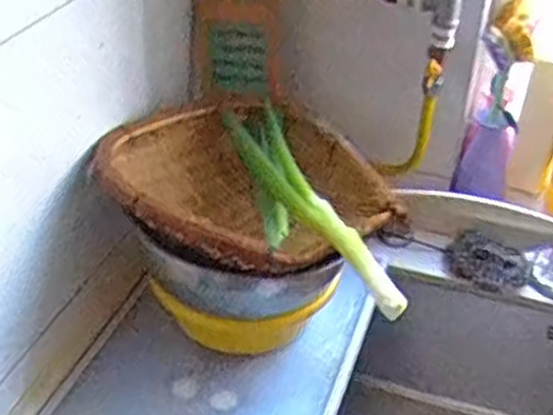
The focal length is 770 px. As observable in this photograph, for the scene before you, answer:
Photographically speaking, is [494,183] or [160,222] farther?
[494,183]

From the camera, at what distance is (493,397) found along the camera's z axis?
3.388 ft

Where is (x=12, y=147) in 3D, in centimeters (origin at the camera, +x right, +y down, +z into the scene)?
(-23.6, -5.3, 70.3)

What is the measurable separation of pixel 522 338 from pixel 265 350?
1.192ft

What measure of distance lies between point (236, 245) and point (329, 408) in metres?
0.216

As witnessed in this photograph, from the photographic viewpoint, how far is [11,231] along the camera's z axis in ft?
2.358

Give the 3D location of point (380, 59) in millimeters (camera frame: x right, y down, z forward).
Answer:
(123, -174, 906)

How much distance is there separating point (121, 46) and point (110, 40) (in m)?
0.019

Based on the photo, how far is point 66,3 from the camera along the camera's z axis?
0.698m

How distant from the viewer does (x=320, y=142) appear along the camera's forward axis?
2.882ft

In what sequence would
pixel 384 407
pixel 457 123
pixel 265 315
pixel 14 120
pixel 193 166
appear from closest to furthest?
pixel 14 120 < pixel 265 315 < pixel 193 166 < pixel 457 123 < pixel 384 407

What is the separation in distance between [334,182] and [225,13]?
25.7 centimetres

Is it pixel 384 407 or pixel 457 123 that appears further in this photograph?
pixel 384 407

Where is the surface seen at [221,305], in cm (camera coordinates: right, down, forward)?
(-5.4, 9.8, 77.2)

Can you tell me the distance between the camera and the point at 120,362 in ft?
2.615

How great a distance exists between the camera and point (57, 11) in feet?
2.282

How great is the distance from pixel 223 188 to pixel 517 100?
38.4 cm

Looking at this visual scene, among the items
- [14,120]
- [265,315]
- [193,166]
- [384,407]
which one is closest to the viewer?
[14,120]

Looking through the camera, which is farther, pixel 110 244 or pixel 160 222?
pixel 110 244

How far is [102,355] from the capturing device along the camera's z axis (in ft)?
2.599

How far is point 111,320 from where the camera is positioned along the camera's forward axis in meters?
0.802

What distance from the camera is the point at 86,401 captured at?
2.499 feet

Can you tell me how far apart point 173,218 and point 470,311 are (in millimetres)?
454
